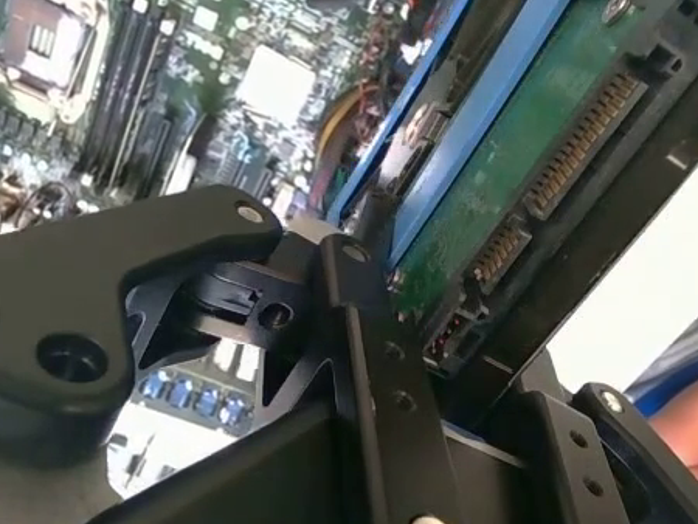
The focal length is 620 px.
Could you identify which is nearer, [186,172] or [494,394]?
[494,394]

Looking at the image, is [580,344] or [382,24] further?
[580,344]

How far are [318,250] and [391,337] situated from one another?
2.8cm

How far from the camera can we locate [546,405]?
0.101 meters

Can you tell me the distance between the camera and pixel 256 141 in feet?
1.587

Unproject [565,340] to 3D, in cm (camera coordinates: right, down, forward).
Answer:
(22.0, 8.0, 61.0)

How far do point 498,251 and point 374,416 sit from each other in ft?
0.135

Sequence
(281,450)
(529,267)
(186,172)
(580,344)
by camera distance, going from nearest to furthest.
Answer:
(281,450) → (529,267) → (186,172) → (580,344)

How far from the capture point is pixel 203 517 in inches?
2.54

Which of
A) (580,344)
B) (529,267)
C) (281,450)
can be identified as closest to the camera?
(281,450)

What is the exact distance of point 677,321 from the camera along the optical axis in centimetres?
59.5

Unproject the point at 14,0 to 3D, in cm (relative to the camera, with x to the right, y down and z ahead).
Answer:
(-22.8, -17.9, 43.7)

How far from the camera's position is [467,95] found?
0.463 ft

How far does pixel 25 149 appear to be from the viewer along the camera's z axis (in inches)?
19.58

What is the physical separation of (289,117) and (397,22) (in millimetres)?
108

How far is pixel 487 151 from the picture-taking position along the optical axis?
0.391 feet

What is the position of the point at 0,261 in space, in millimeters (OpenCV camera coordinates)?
(-42, 0, 77)

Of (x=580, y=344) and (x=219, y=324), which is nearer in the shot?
(x=219, y=324)

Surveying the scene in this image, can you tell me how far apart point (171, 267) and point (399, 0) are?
381 mm

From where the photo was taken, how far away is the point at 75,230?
8.8 centimetres

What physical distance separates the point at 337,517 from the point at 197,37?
0.431 metres

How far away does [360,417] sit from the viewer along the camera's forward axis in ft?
0.252

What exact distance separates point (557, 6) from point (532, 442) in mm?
78
